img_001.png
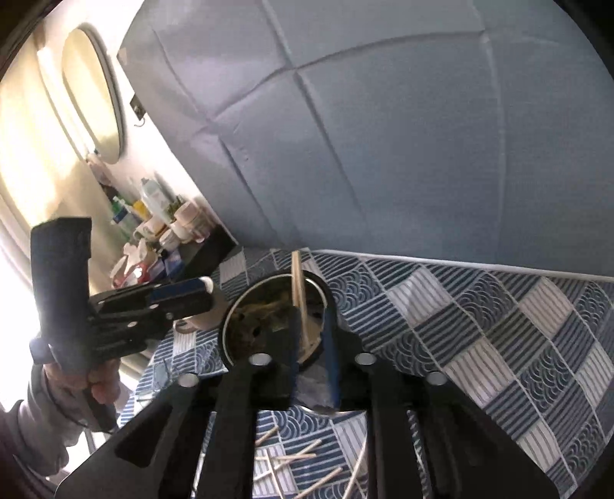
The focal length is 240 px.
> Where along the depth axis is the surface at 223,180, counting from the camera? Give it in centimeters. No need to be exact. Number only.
44
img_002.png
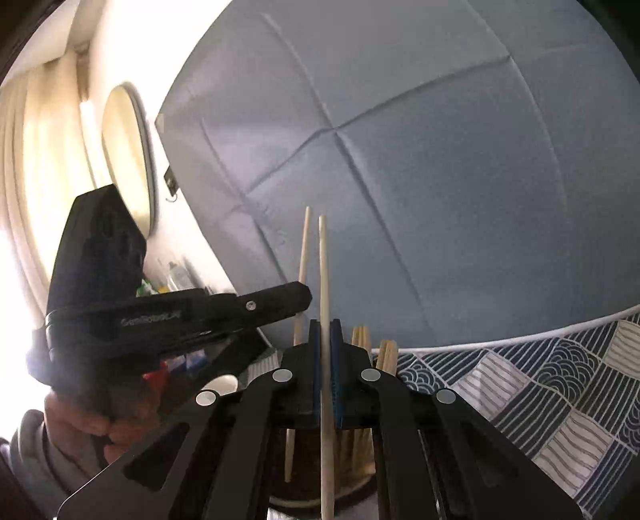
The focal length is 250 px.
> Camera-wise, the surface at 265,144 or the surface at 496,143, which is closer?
surface at 496,143
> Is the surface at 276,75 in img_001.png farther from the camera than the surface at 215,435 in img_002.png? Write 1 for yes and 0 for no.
1
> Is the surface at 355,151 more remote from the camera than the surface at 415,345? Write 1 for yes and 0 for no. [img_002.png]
0
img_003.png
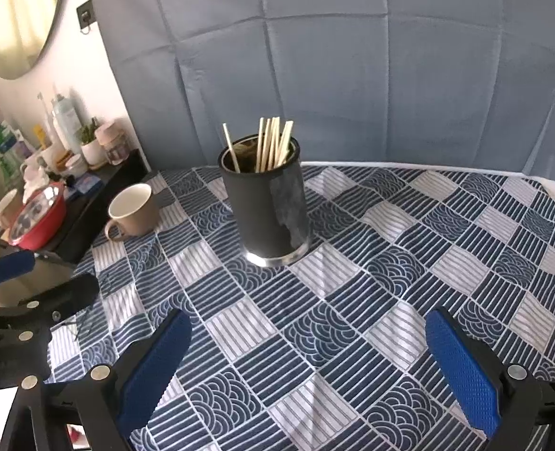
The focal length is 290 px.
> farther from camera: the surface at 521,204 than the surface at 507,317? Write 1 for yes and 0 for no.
1
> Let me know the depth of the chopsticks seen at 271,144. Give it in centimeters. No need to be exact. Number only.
41
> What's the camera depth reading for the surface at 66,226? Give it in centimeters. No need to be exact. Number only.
51
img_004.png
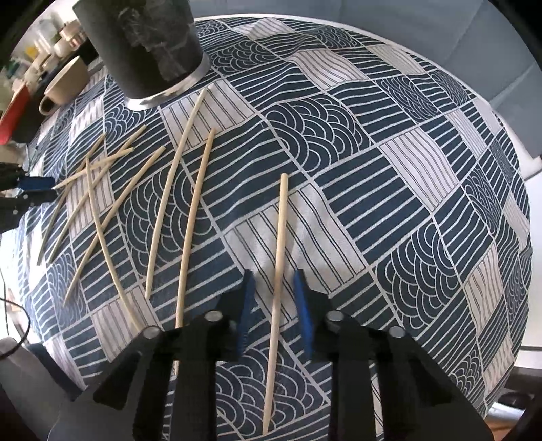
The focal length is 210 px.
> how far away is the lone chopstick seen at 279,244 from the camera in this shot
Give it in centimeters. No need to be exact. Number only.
13
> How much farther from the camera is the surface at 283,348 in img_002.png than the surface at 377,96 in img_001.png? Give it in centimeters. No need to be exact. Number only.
34
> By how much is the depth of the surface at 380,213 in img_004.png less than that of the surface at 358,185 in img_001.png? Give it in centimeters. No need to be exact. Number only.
16
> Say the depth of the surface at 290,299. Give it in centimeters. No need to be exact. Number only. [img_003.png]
40
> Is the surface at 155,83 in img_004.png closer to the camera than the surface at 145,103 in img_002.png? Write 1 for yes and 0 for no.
1
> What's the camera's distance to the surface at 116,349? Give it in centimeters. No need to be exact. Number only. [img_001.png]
10
